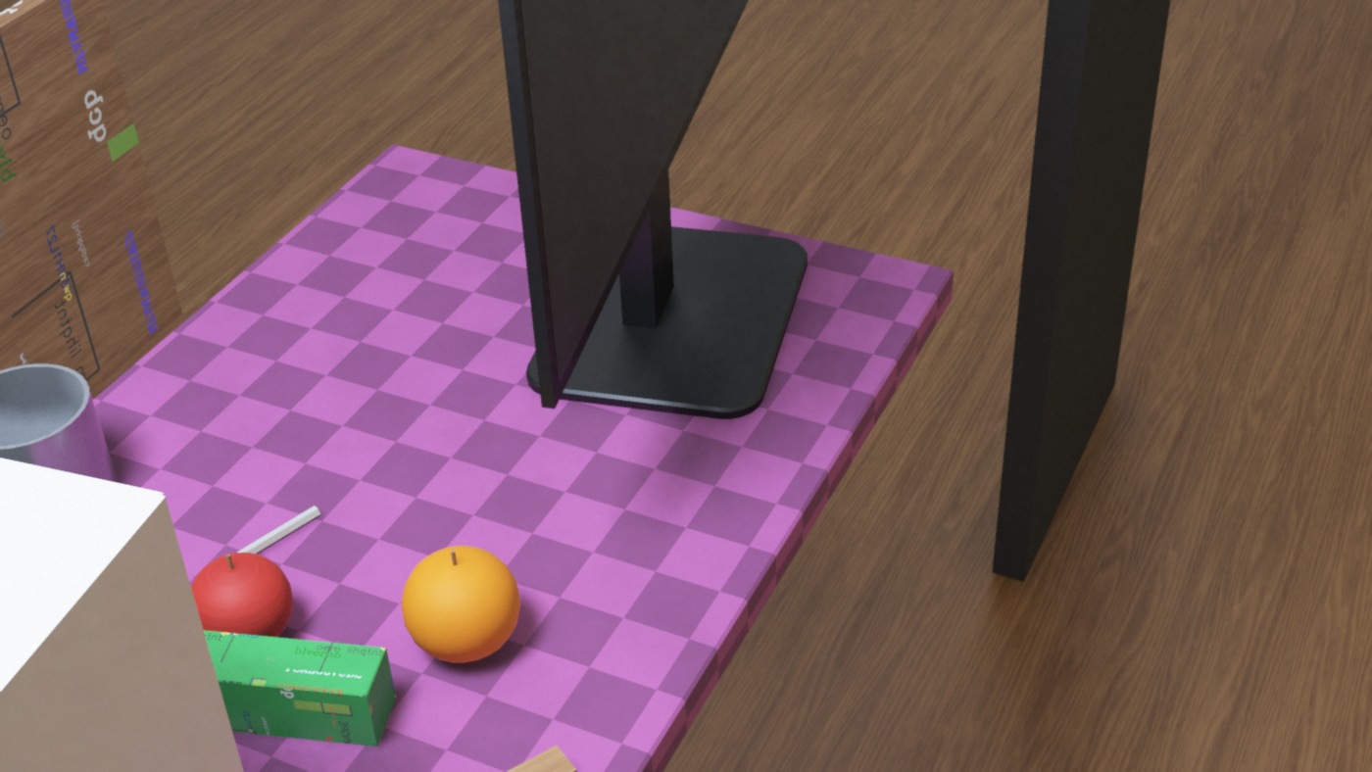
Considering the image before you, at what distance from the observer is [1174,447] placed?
2.523m

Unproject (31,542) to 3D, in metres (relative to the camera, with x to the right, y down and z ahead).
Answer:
(-0.264, 0.063, 0.711)

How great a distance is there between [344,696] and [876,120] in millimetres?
2491

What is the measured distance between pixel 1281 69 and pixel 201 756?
3.045 meters

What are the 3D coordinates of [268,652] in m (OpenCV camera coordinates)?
(-0.234, 0.149, 0.986)

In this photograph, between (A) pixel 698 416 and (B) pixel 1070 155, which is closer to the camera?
(A) pixel 698 416

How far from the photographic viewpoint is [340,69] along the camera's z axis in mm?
3537

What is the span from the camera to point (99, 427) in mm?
1138

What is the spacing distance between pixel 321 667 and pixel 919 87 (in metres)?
2.608

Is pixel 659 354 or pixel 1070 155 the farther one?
pixel 1070 155

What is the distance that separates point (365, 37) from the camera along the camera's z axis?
143.47 inches

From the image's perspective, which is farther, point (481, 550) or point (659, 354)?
point (659, 354)

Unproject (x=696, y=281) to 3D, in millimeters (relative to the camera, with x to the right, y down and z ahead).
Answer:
(8, -78, 1321)

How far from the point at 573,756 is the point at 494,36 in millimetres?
2828

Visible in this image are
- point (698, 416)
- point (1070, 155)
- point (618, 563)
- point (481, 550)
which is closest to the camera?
point (481, 550)

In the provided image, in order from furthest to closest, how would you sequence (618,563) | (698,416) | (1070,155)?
(1070,155) > (698,416) > (618,563)

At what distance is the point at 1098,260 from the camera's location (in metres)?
2.231

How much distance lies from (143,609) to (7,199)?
3.054ft

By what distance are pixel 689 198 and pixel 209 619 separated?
2159mm

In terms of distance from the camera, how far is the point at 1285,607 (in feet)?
7.428

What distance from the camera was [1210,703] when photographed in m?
2.141

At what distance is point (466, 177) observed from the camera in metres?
1.471

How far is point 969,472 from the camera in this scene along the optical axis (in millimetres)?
2495
